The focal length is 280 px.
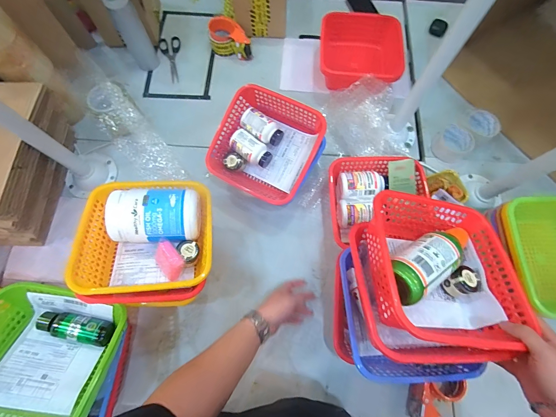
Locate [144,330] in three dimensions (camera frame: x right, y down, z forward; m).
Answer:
(-0.289, 0.264, 0.602)

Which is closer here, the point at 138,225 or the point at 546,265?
the point at 138,225

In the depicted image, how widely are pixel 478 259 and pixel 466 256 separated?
1.8 centimetres

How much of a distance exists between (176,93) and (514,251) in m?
0.909

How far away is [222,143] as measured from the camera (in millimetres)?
660

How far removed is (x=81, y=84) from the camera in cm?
78.1

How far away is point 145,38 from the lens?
0.794m

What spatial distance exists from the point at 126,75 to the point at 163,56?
0.132 m

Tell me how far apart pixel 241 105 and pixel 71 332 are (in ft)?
1.858

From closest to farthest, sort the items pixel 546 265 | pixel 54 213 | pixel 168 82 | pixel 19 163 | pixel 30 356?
pixel 30 356, pixel 19 163, pixel 546 265, pixel 54 213, pixel 168 82

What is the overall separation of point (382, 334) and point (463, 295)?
0.149m

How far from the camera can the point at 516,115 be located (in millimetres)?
831

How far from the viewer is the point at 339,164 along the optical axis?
2.179 ft

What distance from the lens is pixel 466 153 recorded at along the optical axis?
0.739m

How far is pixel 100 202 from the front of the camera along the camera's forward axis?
534 mm

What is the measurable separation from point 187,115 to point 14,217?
0.468 meters

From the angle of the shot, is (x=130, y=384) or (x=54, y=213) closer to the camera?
(x=130, y=384)

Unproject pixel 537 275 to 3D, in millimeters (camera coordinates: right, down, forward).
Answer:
(571, 148, 613)

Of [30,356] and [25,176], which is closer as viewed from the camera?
[30,356]

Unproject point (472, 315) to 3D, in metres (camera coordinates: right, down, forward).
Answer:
(0.306, 0.169, 0.439)

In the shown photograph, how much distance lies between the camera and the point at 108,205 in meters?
0.494

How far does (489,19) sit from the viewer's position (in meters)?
0.817

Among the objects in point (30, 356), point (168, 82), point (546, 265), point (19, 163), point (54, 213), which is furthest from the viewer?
point (168, 82)
